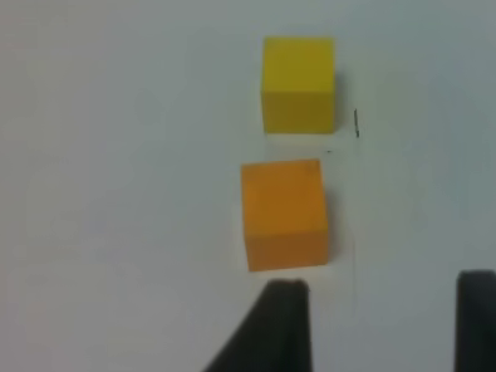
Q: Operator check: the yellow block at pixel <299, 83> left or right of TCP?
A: left
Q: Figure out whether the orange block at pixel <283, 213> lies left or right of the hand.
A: left
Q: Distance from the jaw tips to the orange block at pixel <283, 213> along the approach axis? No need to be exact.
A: 22 centimetres
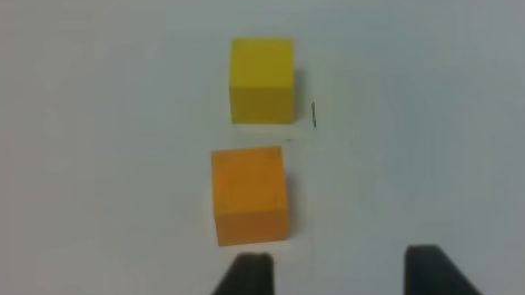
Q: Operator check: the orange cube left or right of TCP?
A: left
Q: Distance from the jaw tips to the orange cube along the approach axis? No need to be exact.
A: 22 centimetres
